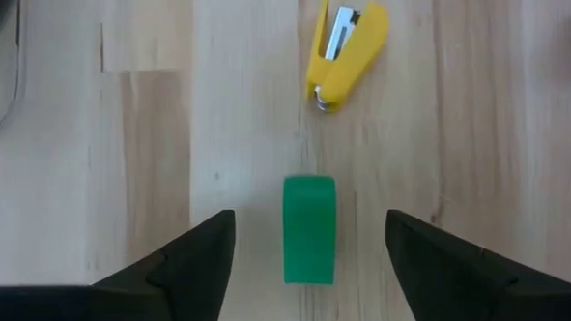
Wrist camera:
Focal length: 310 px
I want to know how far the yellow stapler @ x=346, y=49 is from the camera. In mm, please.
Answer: The camera is 109 millimetres from the yellow stapler @ x=346, y=49.
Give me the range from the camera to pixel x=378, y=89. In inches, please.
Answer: I'd say 4.9 inches.
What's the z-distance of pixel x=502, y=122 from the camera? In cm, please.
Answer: 12.0 centimetres.
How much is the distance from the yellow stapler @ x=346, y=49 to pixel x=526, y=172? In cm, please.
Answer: Best guess: 8.3 centimetres.
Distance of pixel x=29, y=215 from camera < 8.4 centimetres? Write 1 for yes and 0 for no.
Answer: 0
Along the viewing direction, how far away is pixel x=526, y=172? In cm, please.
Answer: It's about 11.8 centimetres away.
